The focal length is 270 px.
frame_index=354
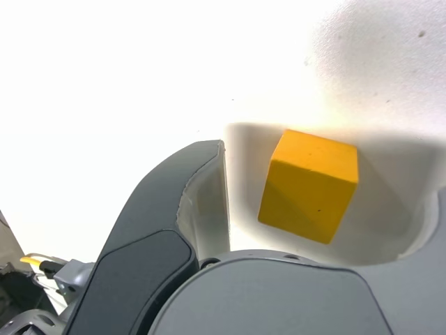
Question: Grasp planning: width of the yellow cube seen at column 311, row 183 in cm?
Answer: ~3.9 cm

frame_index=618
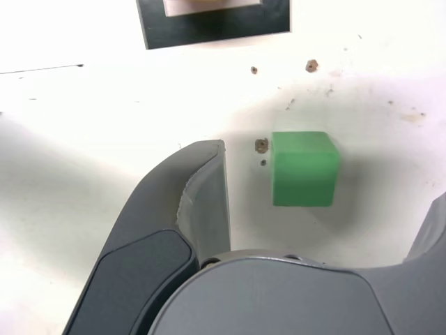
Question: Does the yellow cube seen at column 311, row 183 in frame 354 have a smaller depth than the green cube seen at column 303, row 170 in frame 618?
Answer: Yes

